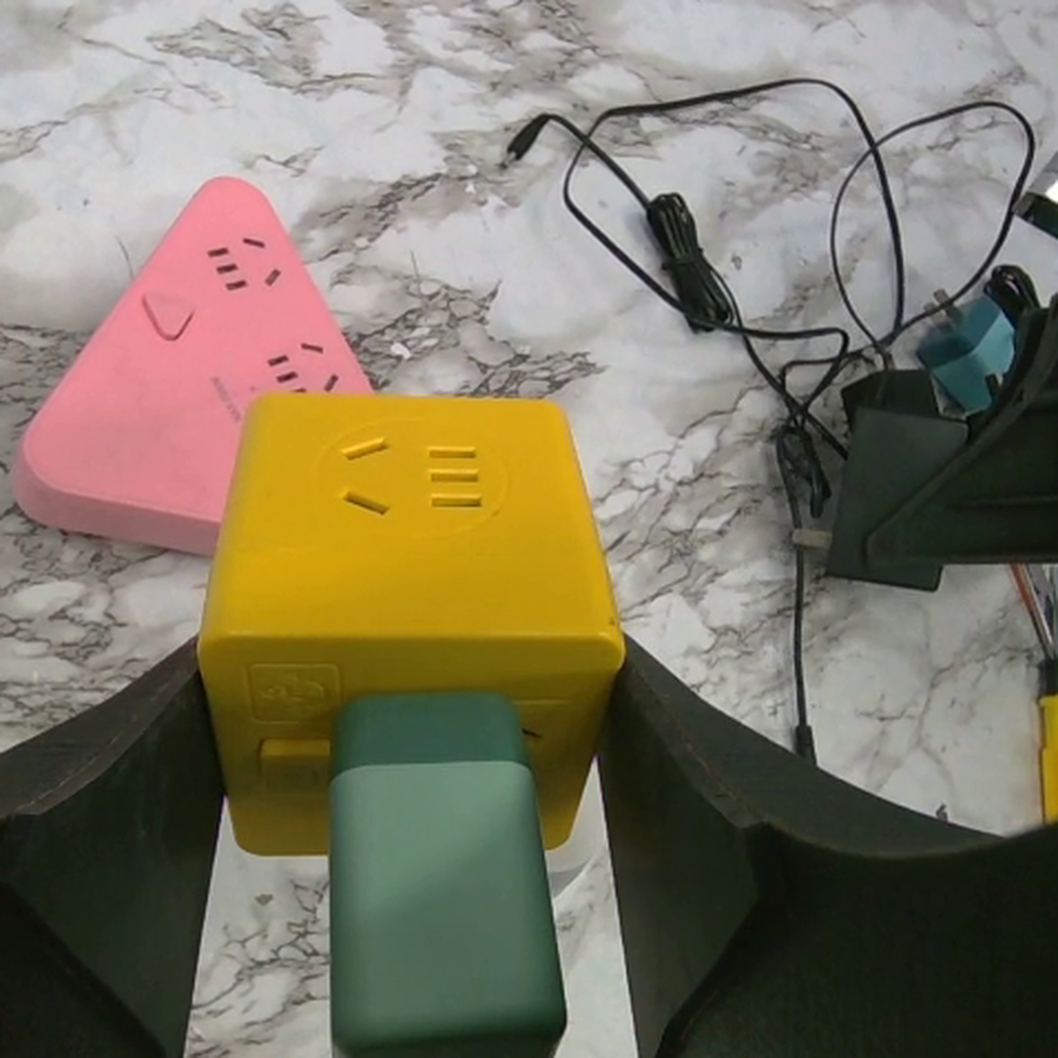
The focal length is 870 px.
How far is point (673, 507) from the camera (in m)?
0.38
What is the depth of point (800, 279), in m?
0.43
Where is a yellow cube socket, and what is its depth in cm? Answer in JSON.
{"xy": [412, 552], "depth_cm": 12.6}
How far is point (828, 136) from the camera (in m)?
0.47
